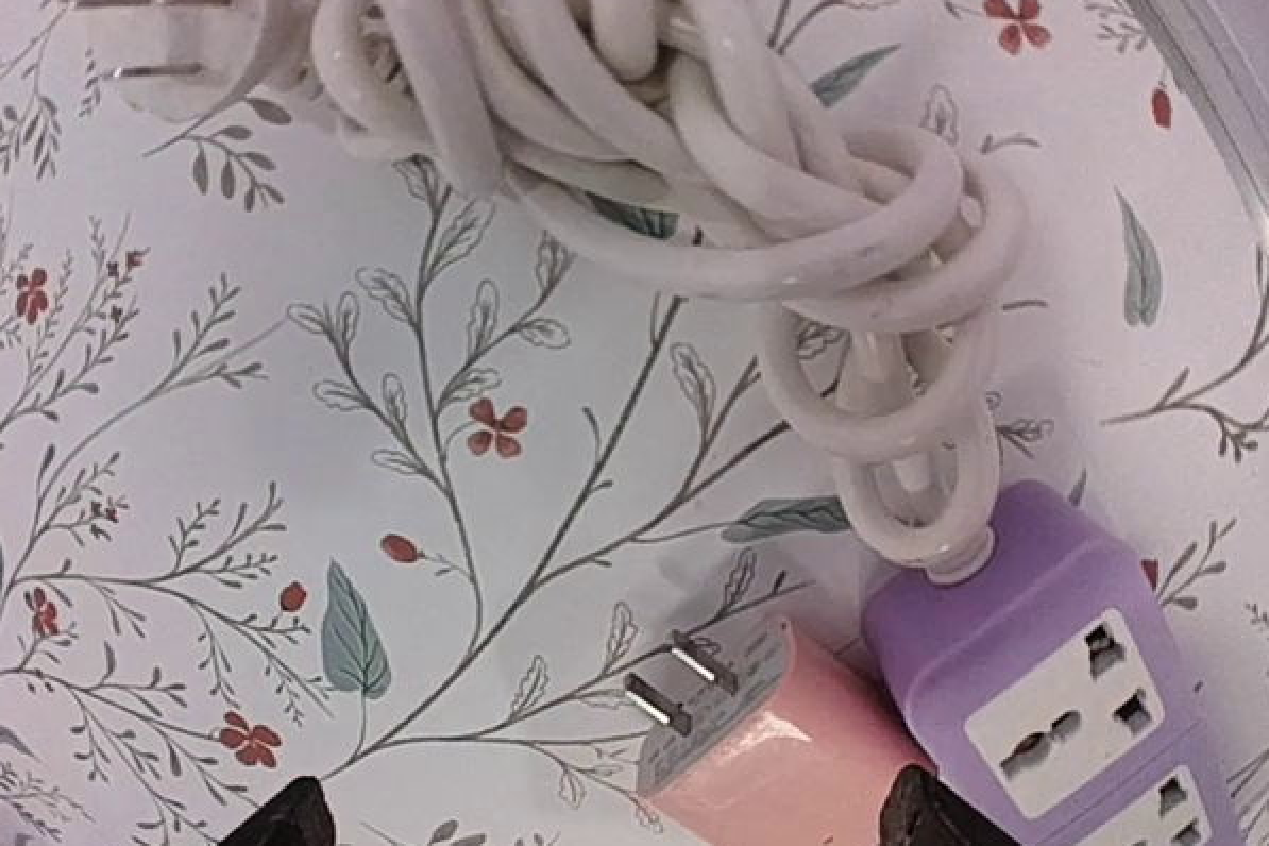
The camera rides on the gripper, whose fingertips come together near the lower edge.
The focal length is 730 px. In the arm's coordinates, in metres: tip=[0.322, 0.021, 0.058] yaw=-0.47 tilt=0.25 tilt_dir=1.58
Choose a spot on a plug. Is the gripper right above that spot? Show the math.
Plug: at (781, 757)
Spot straight below the gripper: (633, 655)
Gap right in the picture: about 0.027 m
Gap up in the picture: about -0.004 m
Picture right, in the arm's axes = (cos(yaw), sin(yaw)) = (cos(-0.47), sin(-0.47)) = (0.892, -0.453)
Picture up, in the arm's axes = (-sin(yaw), cos(yaw)) = (0.453, 0.892)
Move = gap right * picture right + gap up * picture up = 0.027 * (0.892, -0.453) + (-0.004) * (0.453, 0.892) = (0.022, -0.016) m
New position = tip + move = (0.322, 0.021) + (0.022, -0.016) = (0.344, 0.005) m
Distance to move = sqrt(0.022^2 + (-0.016)^2) = 0.027 m
Lined up (within 0.02 m)? 0.027 >= 0.02, so no
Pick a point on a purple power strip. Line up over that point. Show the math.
Purple power strip: at (1036, 674)
Spot straight below the gripper: (633, 655)
Gap right in the picture: about 0.070 m
Gap up in the picture: about 0.011 m (as if seen from straight overhead; perspective puts the point's pixel below the landing spot)
Picture right, in the arm's axes = (cos(yaw), sin(yaw)) = (cos(-0.47), sin(-0.47)) = (0.892, -0.453)
Picture up, in the arm's axes = (-sin(yaw), cos(yaw)) = (0.453, 0.892)
Move = gap right * picture right + gap up * picture up = 0.070 * (0.892, -0.453) + 0.011 * (0.453, 0.892) = (0.067, -0.022) m
New position = tip + move = (0.322, 0.021) + (0.067, -0.022) = (0.389, -0.001) m
Distance to move = sqrt(0.067^2 + (-0.022)^2) = 0.071 m
Lined up to begin with (within 0.02 m)? 0.071 >= 0.02, so no
